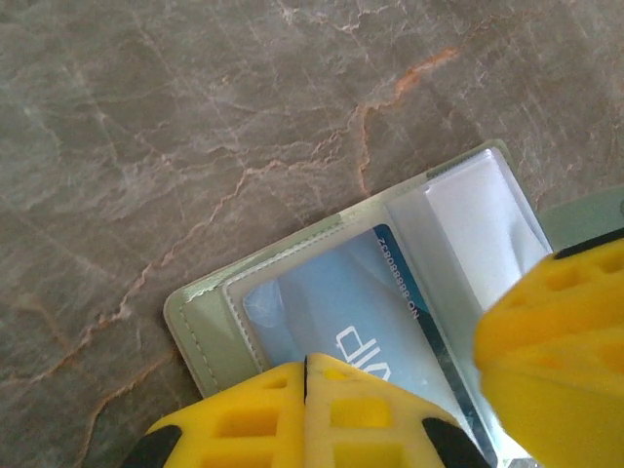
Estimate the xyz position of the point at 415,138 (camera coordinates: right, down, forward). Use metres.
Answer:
(0.043, -0.038, 0.150)

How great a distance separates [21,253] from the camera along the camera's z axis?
0.260 ft

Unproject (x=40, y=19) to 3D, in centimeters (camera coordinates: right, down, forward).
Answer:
(-6.4, -5.2, 9.1)

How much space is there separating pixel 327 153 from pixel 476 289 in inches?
2.83

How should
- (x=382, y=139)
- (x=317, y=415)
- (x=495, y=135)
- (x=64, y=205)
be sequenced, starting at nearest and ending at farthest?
(x=317, y=415) → (x=64, y=205) → (x=382, y=139) → (x=495, y=135)

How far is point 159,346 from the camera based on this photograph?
8.9cm

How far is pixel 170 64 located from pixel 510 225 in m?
0.135

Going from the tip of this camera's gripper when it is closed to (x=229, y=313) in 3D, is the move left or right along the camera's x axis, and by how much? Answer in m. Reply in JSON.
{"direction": "left", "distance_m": 0.021}

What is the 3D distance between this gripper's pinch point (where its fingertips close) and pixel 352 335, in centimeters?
2.0

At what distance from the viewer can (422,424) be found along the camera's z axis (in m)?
0.061

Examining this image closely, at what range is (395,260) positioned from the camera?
126mm

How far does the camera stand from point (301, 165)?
0.393ft

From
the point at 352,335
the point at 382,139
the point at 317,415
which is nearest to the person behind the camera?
the point at 317,415

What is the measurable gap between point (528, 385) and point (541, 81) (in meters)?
0.200

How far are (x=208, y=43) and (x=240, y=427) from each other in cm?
10.3

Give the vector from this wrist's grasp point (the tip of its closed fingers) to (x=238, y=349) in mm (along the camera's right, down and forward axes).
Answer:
(-18, -6, 2)

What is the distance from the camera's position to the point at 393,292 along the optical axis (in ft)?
0.395

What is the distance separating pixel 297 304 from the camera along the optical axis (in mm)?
105

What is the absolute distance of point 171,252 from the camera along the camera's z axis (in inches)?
3.72

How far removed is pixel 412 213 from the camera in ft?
0.443

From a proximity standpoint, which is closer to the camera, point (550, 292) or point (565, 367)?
point (565, 367)

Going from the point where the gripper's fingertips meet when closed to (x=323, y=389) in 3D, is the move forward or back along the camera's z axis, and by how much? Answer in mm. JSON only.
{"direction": "back", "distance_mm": 20}

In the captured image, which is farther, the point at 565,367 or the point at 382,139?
the point at 382,139

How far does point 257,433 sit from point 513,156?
172mm

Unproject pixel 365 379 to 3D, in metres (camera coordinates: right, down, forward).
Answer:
(0.012, 0.029, 0.077)

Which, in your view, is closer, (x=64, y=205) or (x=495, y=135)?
(x=64, y=205)

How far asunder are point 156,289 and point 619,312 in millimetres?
111
